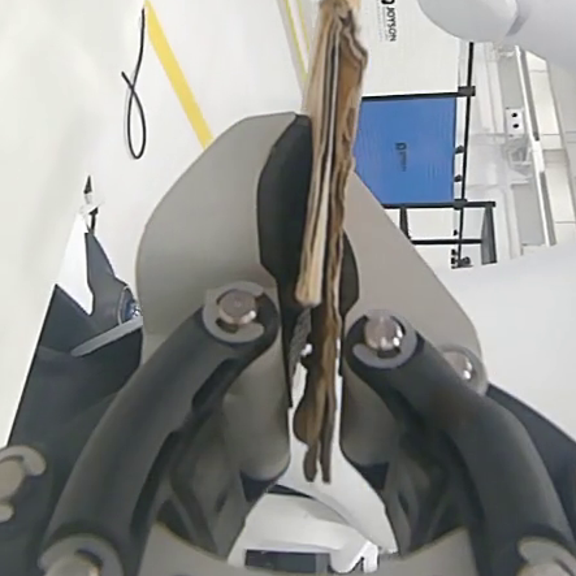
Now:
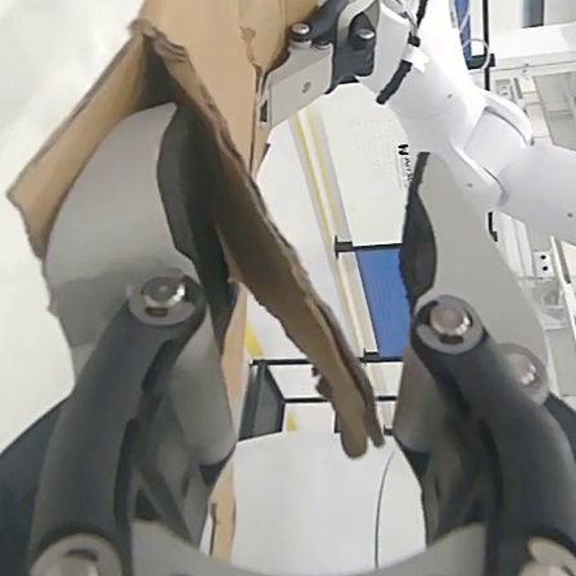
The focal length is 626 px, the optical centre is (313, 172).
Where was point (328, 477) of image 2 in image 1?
hidden
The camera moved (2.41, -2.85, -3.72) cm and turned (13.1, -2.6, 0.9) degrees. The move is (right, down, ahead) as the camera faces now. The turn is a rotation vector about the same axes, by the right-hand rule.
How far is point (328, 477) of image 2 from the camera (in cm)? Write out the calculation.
Match in image 1: hidden, so can't triangulate
Estimated depth: about 50.6 cm
